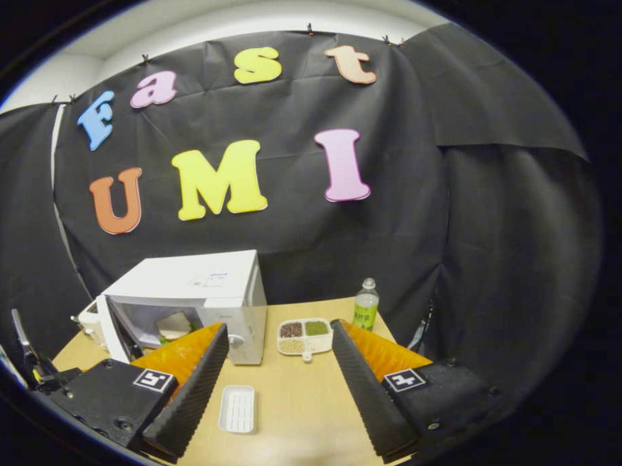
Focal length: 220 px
Estimate the camera's range to the spot at pixel (337,239).

about 0.828 m

depth of the counter @ (298,405)

about 0.323 m

How far off is the divided dish @ (304,335) from whoever took this picture?

about 0.557 m

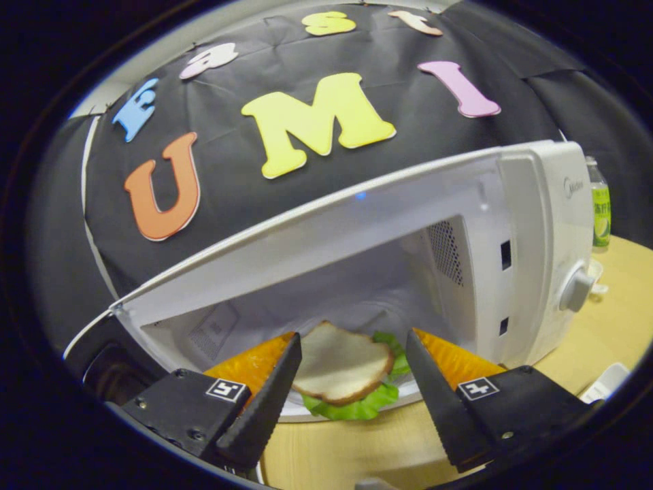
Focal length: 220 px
Estimate the camera's range to the spot at pixel (438,353).

about 0.097 m

depth of the spot at pixel (431,131)

about 0.460 m

How far off is the spot at pixel (475,251) from whoever took this picture?

about 0.107 m

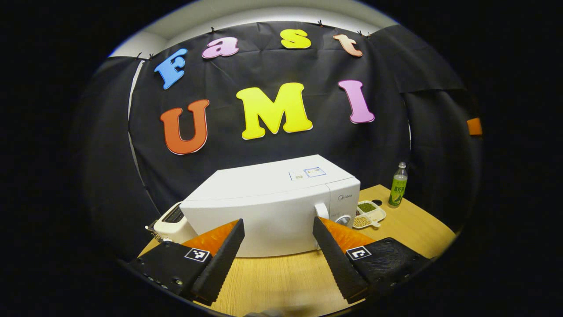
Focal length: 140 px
Estimate the camera's range to the green bottle @ (398,190).

about 0.362 m

depth of the white microwave @ (273,207)

about 0.242 m

How far off is the spot at pixel (365,108) from whoever took this picture?

about 0.637 m

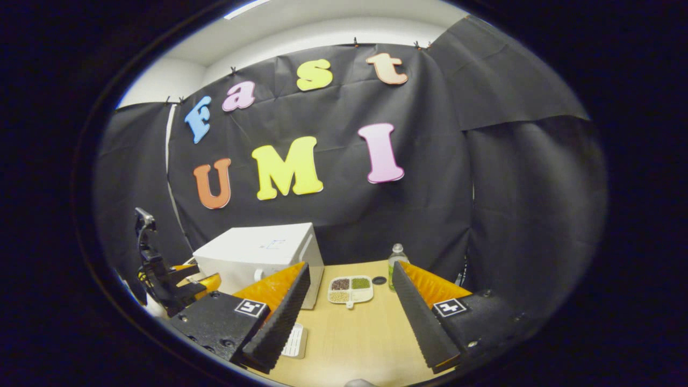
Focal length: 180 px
Estimate the camera's range to the food tray @ (351,289).

about 0.521 m

depth of the spot at pixel (200,200)

about 0.819 m

How far off is the spot at pixel (480,180) from whoever took this picture?

about 0.643 m

